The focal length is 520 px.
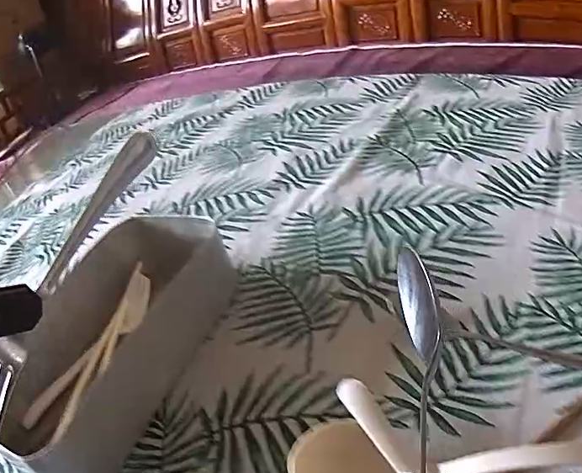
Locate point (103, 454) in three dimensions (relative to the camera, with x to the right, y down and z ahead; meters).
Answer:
(-0.115, 0.117, 0.272)

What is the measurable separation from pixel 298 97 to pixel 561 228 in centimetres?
45.8

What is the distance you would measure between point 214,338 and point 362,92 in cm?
43.6

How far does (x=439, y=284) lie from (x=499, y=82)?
1.290ft

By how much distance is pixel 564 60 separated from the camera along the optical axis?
37.68 inches

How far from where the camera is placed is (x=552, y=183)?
394 mm

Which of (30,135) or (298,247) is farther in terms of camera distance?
(30,135)

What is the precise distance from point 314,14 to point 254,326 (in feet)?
4.15

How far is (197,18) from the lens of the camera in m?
1.61

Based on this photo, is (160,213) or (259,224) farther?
(160,213)

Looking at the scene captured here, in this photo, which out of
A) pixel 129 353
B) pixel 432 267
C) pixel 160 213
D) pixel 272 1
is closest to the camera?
pixel 129 353

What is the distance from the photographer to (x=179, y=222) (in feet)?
1.30

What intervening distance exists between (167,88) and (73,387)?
130.5 cm

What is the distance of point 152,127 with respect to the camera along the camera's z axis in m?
0.82

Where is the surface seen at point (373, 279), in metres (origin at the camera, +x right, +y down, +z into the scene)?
(0.057, 0.030, 0.352)

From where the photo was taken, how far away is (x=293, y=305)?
354mm

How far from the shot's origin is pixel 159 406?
0.32 m

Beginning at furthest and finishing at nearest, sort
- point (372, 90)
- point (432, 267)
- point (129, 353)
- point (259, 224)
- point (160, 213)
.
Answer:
point (372, 90), point (160, 213), point (259, 224), point (432, 267), point (129, 353)

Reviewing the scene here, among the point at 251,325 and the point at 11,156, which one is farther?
the point at 11,156

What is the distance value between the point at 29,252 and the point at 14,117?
145.6 centimetres

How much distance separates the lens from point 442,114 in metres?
0.55

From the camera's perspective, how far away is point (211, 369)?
32.8 cm

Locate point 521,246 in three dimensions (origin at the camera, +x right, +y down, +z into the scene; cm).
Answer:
(16.0, 0.3, 33.9)
